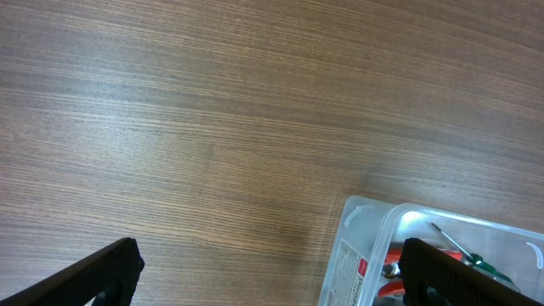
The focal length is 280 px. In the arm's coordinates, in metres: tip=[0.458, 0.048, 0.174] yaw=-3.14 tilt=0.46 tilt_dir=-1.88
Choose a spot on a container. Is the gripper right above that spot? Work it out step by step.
Container: at (378, 223)
Where the gripper would land: (243, 182)
Offset right in the picture ≈ 0.097 m
Offset up in the picture ≈ -0.021 m
Picture right, in the arm's axes = (cos(yaw), sin(yaw)) = (cos(-3.14), sin(-3.14)) = (-1.000, -0.002)
Picture up, in the arm's axes = (-sin(yaw), cos(yaw)) = (0.002, -1.000)
Move = offset right × picture right + offset up × picture up = 0.097 × (-1.000, -0.002) + (-0.021) × (0.002, -1.000) = (-0.097, 0.021) m
New position = tip + move = (0.458, 0.048) + (-0.097, 0.021) = (0.361, 0.069) m
Distance to move = √((-0.097)² + 0.021²) = 0.099 m
Lined up (within 0.02 m)? 0.099 ≥ 0.02, so no
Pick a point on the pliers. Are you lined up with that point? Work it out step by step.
Pliers: at (393, 288)
Where the gripper would land: (243, 182)
Offset right in the picture ≈ 0.159 m
Offset up in the picture ≈ -0.112 m
Picture right, in the arm's axes = (cos(yaw), sin(yaw)) = (cos(-3.14), sin(-3.14)) = (-1.000, -0.002)
Picture up, in the arm's axes = (-sin(yaw), cos(yaw)) = (0.002, -1.000)
Move = offset right × picture right + offset up × picture up = 0.159 × (-1.000, -0.002) + (-0.112) × (0.002, -1.000) = (-0.159, 0.112) m
New position = tip + move = (0.458, 0.048) + (-0.159, 0.112) = (0.299, 0.160) m
Distance to move = √((-0.159)² + 0.112²) = 0.194 m
Lined up (within 0.02 m)? 0.194 ≥ 0.02, so no
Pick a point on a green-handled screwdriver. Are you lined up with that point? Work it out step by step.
Green-handled screwdriver: at (473, 257)
Where the gripper would land: (243, 182)
Offset right in the picture ≈ 0.266 m
Offset up in the picture ≈ -0.090 m
Picture right, in the arm's axes = (cos(yaw), sin(yaw)) = (cos(-3.14), sin(-3.14)) = (-1.000, -0.002)
Picture up, in the arm's axes = (-sin(yaw), cos(yaw)) = (0.002, -1.000)
Move = offset right × picture right + offset up × picture up = 0.266 × (-1.000, -0.002) + (-0.090) × (0.002, -1.000) = (-0.266, 0.089) m
New position = tip + move = (0.458, 0.048) + (-0.266, 0.089) = (0.192, 0.137) m
Distance to move = √((-0.266)² + 0.089²) = 0.280 m
Lined up (within 0.02 m)? 0.280 ≥ 0.02, so no
